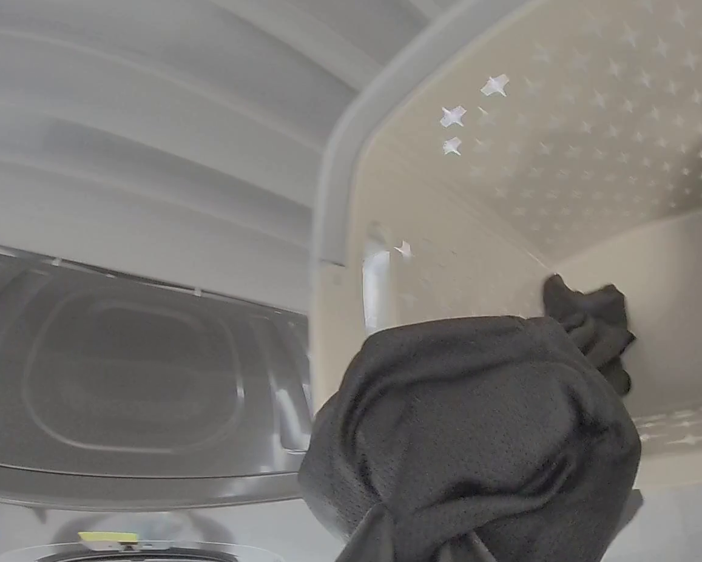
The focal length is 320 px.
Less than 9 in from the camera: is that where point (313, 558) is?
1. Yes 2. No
2. No
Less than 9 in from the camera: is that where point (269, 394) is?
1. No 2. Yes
1. No
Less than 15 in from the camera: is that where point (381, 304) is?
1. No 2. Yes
2. Yes
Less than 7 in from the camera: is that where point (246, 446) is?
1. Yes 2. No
2. No
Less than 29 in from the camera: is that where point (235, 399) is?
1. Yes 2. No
1. Yes
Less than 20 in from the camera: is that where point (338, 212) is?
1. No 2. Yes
2. Yes
